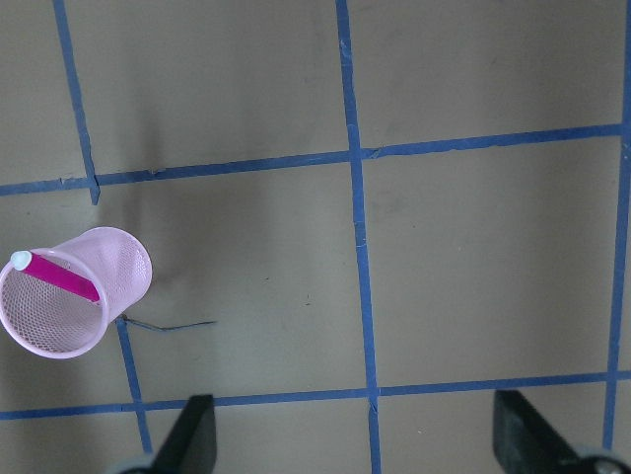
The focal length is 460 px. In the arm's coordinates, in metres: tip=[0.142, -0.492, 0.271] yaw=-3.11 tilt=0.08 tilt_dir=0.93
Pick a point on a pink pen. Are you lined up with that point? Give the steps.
Pink pen: at (27, 262)
Where the gripper would land: (344, 248)
Offset right in the image: about -0.227 m
Offset up in the image: about 0.017 m (measured parallel to the ground, though from here the point appears below the landing spot)
Image right, in the arm's axes = (cos(yaw), sin(yaw)) = (cos(-3.11), sin(-3.11)) = (-1.000, -0.032)
Image up, in the arm's axes = (-sin(yaw), cos(yaw)) = (0.032, -1.000)
Move = offset right * image right + offset up * image up = -0.227 * (-1.000, -0.032) + 0.017 * (0.032, -1.000) = (0.228, -0.010) m
New position = tip + move = (0.142, -0.492) + (0.228, -0.010) = (0.370, -0.502) m
Distance to move = sqrt(0.228^2 + (-0.010)^2) = 0.228 m
Lined up (within 0.02 m)? 0.228 >= 0.02, so no
